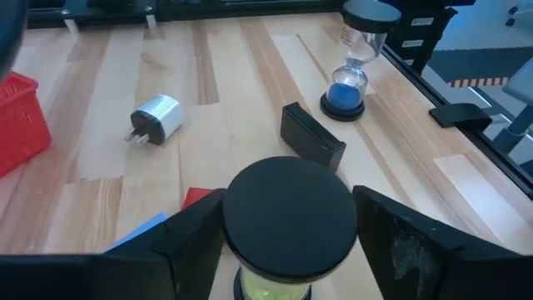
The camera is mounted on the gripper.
If this photo were flipped top-to-bottom, on which side would the hourglass cap @ (371, 16) appear, right or left? Answer: right
If this image were displayed mirrored, would the orange basket @ (25, 133) show up on the right or left half? Answer: right
